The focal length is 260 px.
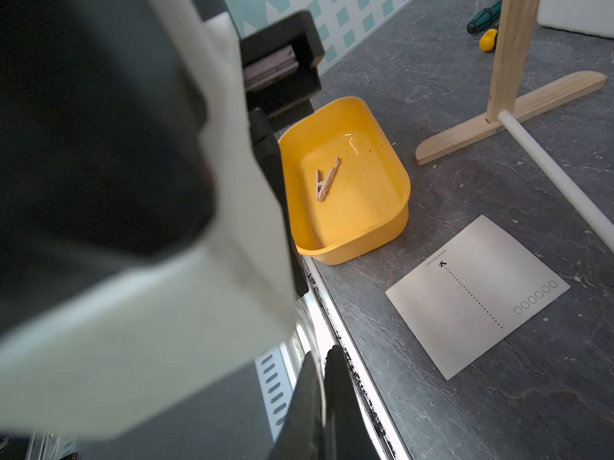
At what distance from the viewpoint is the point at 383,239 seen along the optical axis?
31.4 centimetres

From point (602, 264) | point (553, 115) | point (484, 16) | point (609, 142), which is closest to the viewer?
point (602, 264)

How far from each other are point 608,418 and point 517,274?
11.2 centimetres

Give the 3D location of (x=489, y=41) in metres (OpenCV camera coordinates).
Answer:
(0.284, -0.273, 0.376)

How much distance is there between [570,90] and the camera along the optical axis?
29.2cm

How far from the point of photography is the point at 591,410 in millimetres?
192

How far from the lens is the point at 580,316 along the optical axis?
8.53 inches

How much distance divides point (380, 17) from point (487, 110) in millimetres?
489

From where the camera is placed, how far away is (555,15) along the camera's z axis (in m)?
0.340

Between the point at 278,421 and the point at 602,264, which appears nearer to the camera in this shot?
the point at 602,264

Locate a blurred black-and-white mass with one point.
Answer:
[98,199]

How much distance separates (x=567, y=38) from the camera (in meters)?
0.337

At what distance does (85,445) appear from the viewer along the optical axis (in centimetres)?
42.4

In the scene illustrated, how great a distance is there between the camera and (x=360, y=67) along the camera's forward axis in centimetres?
53.8

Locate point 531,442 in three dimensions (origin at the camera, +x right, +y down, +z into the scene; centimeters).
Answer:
(18.0, 15.9, 20.1)

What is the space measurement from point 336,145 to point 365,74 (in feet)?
0.607

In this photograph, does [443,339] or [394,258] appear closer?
[443,339]

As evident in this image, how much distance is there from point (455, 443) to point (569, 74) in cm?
41.5
